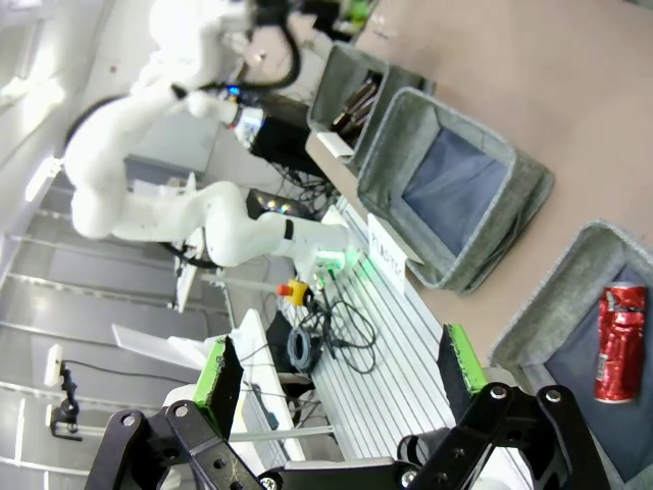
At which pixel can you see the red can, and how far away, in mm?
(619, 342), 292 mm

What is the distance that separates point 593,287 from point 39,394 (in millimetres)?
3423

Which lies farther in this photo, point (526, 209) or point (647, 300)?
point (526, 209)

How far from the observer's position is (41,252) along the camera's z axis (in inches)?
119.68

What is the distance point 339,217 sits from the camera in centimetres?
110.6

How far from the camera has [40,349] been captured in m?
2.44

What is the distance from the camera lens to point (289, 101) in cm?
216.4

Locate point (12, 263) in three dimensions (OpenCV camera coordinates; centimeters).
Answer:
(-311.5, 11.6, 275.1)

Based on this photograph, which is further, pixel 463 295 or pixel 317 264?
pixel 317 264

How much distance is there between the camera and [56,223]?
3.40 metres

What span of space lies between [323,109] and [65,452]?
9.871 ft

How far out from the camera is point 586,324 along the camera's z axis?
14.44 inches

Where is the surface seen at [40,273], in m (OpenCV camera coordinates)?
(-2.822, 0.205, 2.899)

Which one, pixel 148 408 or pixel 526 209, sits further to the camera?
pixel 148 408

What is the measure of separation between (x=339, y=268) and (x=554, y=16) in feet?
2.70

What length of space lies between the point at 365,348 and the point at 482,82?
669 mm

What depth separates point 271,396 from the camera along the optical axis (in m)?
1.06

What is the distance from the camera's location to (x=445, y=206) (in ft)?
1.97
